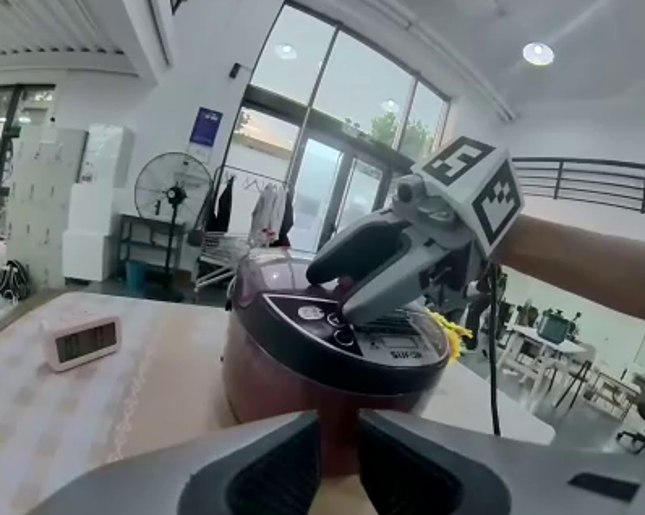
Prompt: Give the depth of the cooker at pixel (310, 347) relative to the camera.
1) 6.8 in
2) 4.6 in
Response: 1) 6.8 in

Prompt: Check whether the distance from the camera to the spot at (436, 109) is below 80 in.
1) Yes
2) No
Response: 2) No

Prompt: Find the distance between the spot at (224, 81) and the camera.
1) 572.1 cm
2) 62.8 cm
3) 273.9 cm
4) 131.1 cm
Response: 3) 273.9 cm

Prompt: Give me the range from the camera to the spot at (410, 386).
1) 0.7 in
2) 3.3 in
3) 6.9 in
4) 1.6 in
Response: 3) 6.9 in

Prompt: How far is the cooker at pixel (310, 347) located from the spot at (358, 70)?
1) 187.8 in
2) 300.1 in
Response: 1) 187.8 in

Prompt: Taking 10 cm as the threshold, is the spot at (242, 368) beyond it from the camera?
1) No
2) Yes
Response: 2) Yes

